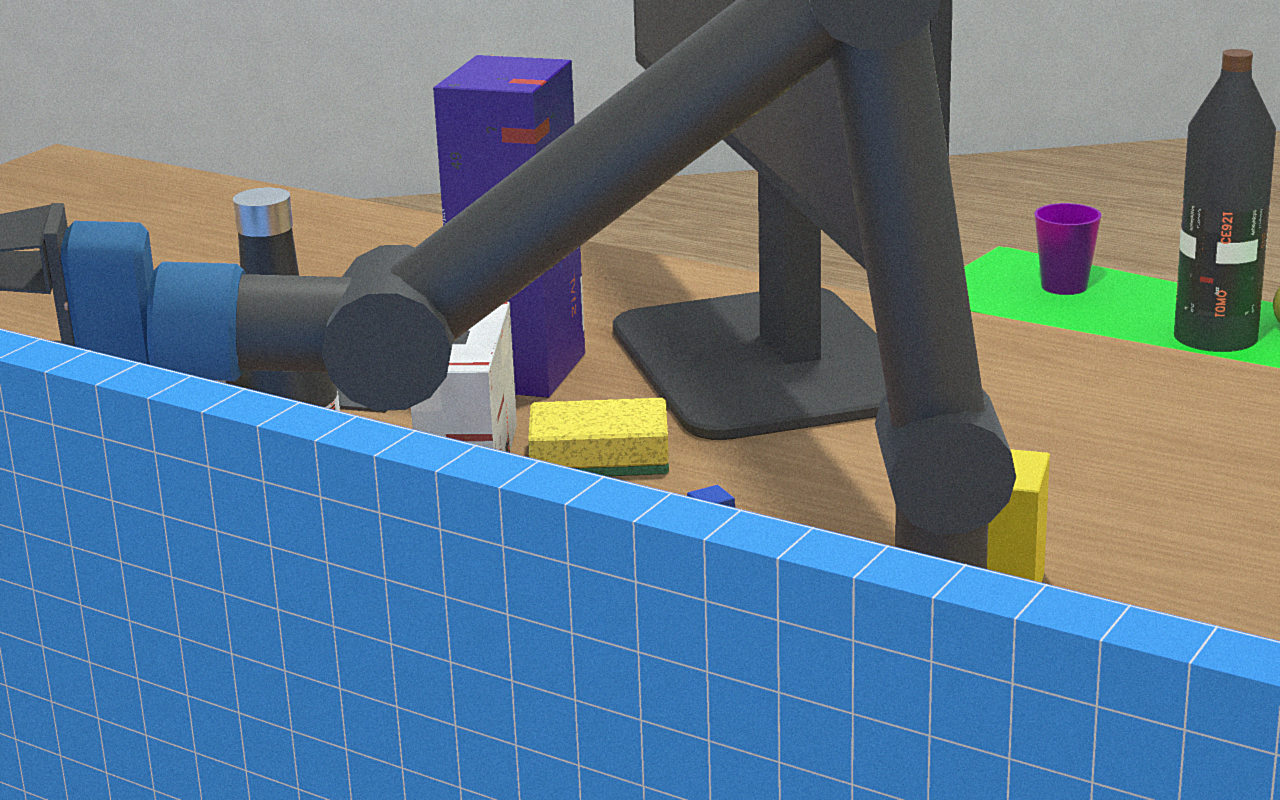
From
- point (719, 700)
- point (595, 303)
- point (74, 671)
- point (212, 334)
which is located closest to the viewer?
point (719, 700)

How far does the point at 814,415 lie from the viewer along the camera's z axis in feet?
4.72

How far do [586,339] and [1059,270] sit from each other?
1.05m

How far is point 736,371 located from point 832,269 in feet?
7.75

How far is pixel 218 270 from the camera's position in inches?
40.61

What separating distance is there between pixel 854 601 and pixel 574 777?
0.399ft

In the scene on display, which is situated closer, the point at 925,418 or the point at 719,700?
the point at 719,700

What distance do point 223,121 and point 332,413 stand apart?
11.847ft

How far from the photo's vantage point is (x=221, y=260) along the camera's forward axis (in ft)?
5.80

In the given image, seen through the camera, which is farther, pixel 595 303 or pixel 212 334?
pixel 595 303

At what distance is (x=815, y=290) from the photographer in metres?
1.50

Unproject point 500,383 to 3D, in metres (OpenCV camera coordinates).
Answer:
(-0.086, -0.010, 1.378)

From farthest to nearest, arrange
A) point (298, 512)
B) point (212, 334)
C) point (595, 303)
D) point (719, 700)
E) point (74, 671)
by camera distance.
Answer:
point (595, 303) > point (212, 334) > point (74, 671) > point (298, 512) > point (719, 700)

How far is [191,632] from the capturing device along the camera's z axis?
71.5cm

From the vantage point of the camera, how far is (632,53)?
422.8 cm

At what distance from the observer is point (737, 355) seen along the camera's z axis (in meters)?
1.53

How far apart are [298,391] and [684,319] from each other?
17.82 inches

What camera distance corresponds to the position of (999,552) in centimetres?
120.4

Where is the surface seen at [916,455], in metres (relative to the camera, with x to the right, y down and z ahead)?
(0.129, 0.026, 1.040)

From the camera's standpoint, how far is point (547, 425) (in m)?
1.39

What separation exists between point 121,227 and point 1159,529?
2.061 feet

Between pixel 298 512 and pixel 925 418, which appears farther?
pixel 925 418

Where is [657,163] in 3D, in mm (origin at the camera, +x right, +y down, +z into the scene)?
(8, -105, 995)
